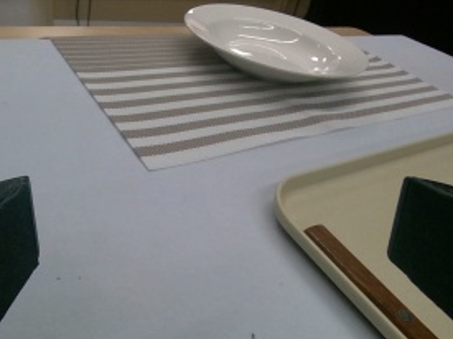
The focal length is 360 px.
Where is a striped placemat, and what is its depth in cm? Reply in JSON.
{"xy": [193, 112], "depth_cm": 31.3}
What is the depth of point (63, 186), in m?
0.22
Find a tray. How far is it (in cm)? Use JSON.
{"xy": [340, 196], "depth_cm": 25.0}
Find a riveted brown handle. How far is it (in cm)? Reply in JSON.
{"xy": [406, 321], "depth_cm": 16.5}
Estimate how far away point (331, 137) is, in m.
0.32
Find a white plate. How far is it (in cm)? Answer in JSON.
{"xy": [270, 43], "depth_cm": 46.3}
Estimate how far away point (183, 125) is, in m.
0.29
